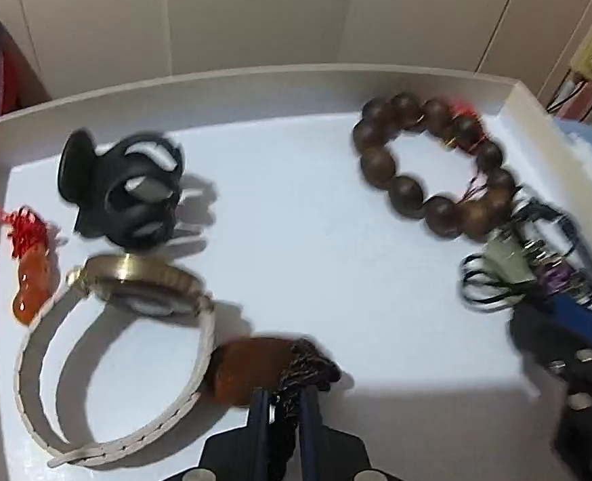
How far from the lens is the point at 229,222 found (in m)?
0.181

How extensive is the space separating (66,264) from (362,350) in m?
0.128

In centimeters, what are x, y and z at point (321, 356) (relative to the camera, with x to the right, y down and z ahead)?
(0.9, 4.1, 14.7)

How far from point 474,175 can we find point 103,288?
200 millimetres

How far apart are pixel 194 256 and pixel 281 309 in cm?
4.2

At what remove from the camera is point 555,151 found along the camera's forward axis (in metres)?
0.224

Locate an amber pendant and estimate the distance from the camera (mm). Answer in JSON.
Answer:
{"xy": [246, 371], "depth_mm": 135}

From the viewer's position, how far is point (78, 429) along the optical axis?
0.125 metres

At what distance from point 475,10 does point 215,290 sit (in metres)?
1.048

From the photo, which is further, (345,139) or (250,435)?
(345,139)

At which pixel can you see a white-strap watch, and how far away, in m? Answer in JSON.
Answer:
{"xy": [120, 341], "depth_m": 0.146}

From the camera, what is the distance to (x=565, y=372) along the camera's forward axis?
0.116 m

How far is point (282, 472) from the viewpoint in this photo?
0.124m

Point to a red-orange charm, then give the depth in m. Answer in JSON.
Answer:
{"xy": [32, 266], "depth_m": 0.146}

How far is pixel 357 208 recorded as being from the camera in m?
0.196

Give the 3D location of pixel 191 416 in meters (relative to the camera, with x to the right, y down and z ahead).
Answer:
(-0.037, 0.061, 0.135)

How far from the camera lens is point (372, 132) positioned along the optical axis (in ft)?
0.671

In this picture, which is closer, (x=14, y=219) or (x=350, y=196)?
(x=14, y=219)

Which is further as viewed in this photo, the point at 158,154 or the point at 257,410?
the point at 158,154

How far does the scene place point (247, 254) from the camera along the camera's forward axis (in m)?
0.174
